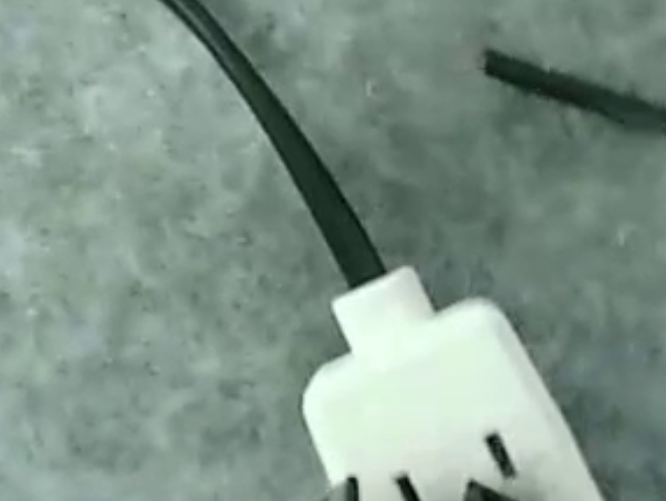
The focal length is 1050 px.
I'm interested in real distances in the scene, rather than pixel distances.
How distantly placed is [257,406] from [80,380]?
2.3 centimetres

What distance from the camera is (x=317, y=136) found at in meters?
0.139

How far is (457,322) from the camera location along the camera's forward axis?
122 millimetres

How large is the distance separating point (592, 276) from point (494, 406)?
27 millimetres

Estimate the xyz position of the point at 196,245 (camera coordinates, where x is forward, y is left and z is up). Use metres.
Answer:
(0.140, 0.017, 0.000)

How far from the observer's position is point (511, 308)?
138 mm

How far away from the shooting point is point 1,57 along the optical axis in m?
0.141

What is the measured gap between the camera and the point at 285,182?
13.9 cm

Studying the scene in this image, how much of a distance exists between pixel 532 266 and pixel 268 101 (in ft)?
0.131

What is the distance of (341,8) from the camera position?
0.138 m

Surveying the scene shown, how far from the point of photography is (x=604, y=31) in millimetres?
136

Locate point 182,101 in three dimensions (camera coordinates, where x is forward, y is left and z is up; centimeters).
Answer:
(14.0, 1.9, 1.9)

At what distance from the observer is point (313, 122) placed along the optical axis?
0.139 meters

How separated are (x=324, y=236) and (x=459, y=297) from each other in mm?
19

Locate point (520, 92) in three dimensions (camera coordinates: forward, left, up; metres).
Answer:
(0.137, -0.024, 0.021)

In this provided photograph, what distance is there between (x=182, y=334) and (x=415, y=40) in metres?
0.048

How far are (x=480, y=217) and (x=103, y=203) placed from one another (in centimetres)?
4.8

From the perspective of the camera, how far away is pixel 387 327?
12.4cm
